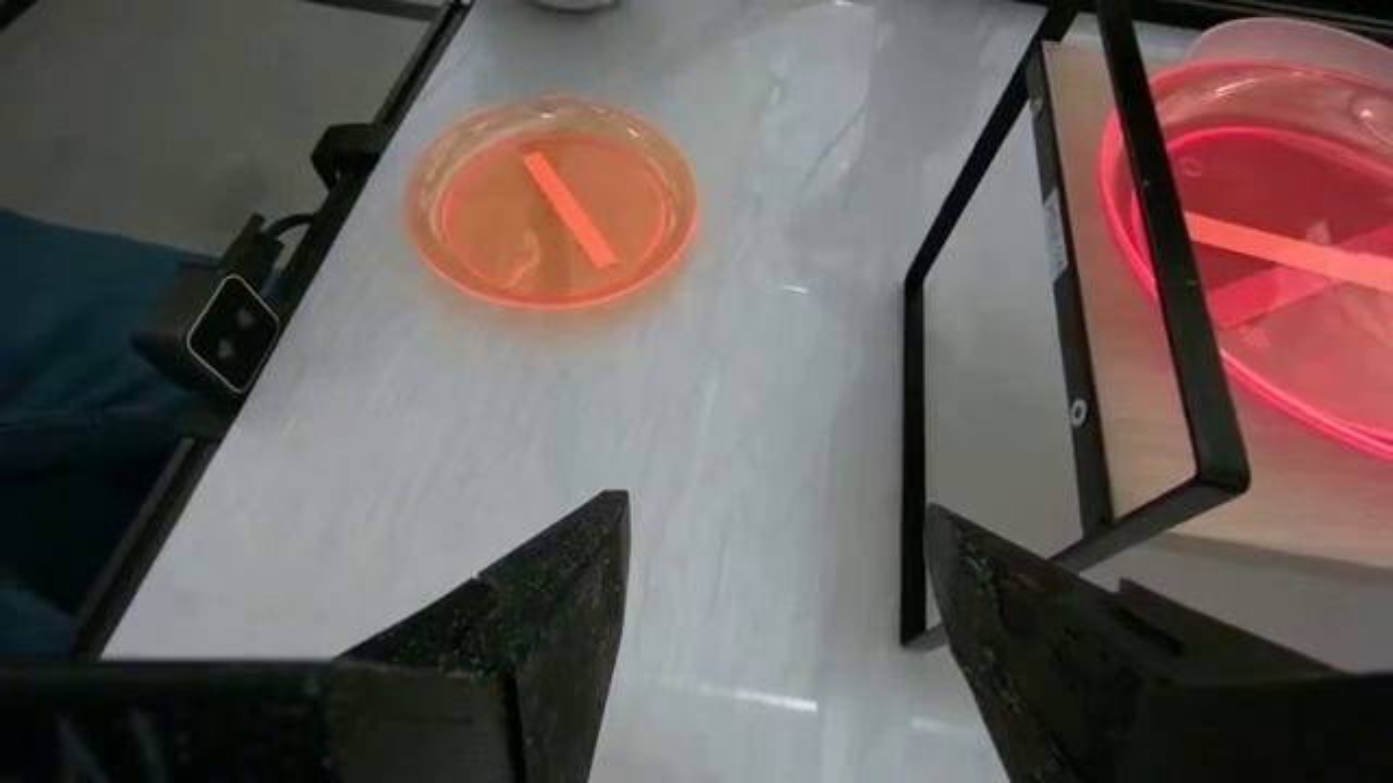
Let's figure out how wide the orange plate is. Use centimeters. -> 15.4
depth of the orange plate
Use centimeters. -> 39.0
